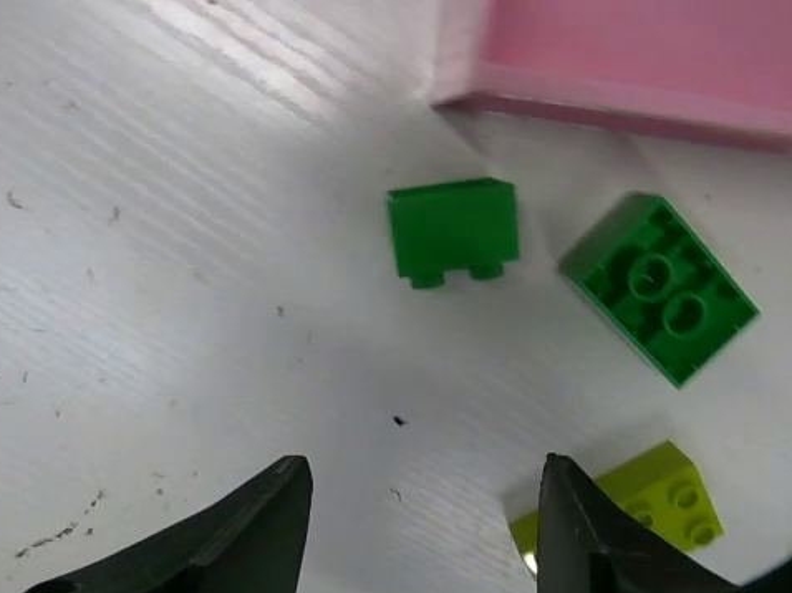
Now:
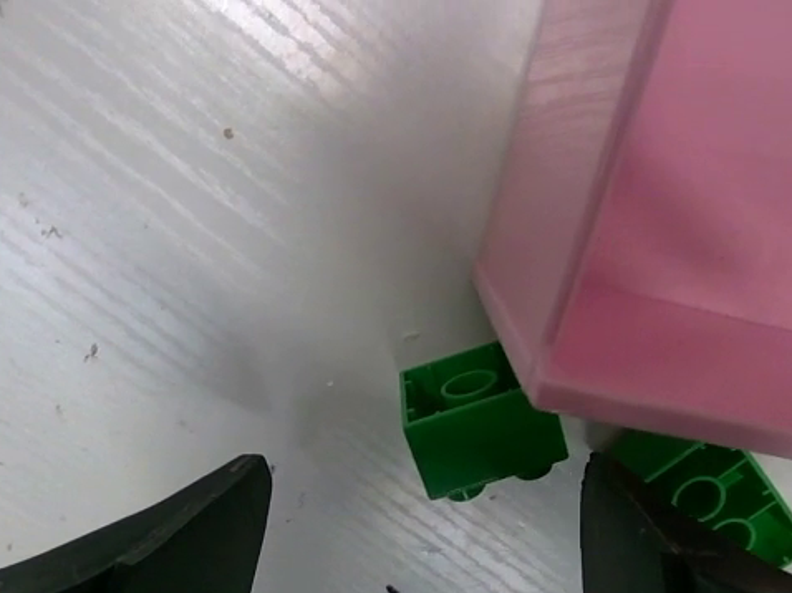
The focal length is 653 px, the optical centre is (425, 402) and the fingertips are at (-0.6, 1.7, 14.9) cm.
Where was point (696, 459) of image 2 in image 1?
[647, 234]
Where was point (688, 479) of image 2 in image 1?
[640, 258]
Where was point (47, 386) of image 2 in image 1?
[78, 250]
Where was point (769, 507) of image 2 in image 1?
[714, 280]
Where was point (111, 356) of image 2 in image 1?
[132, 218]
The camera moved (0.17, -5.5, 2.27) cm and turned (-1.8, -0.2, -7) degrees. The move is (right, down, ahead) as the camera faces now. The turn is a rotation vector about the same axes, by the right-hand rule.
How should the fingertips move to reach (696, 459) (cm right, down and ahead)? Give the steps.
In image 1: (647, 234)
Lens distortion: small
Without the rotation = (647, 234) rotated by (1.8, 0.2, 7) degrees = (672, 241)
Shift in y = 241 - 459 = -218 px
Pixels from centre = 241 - 402 = -161 px
Depth = (focal length · move down - pixels from centre · move ahead) / shift = (653 · (-5.5) - (-161) · 2.27) / (-218) = (-3591.5 - (-365.47)) / (-218) = -3226.03 / (-218) = 14.8 cm
Right of the camera = (x - centre x) · depth / focal length = (696 - 425) · 14.8 / 653 = 6.1 cm
Down from the camera = (y - centre y) · depth / focal length = (459 - 402) · 14.8 / 653 = 1.3 cm
From the fingertips = (right, down, depth) - fingertips = (6.1, 1.3, 14.8) - (-0.6, 1.7, 14.9) = (6.7, -0.4, -0.1) cm
Between the fingers? no
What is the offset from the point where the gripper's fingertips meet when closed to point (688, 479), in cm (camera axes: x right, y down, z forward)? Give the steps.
In image 1: (640, 258)
Lens distortion: small
Without the rotation = (640, 258) rotated by (1.8, 0.2, 7) degrees = (661, 264)
Shift in y = 264 - 479 = -215 px
Pixels from centre = 264 - 402 = -138 px
Depth = (focal length · move down - pixels from centre · move ahead) / shift = (653 · (-5.5) - (-138) · 2.27) / (-215) = (-3591.5 - (-313.26)) / (-215) = -3278.24 / (-215) = 15.2 cm
Right of the camera = (x - centre x) · depth / focal length = (688 - 425) · 15.2 / 653 = 6.1 cm
Down from the camera = (y - centre y) · depth / focal length = (479 - 402) · 15.2 / 653 = 1.8 cm
From the fingertips = (right, down, depth) - fingertips = (6.1, 1.8, 15.2) - (-0.6, 1.7, 14.9) = (6.7, 0.1, 0.3) cm
Between the fingers? no
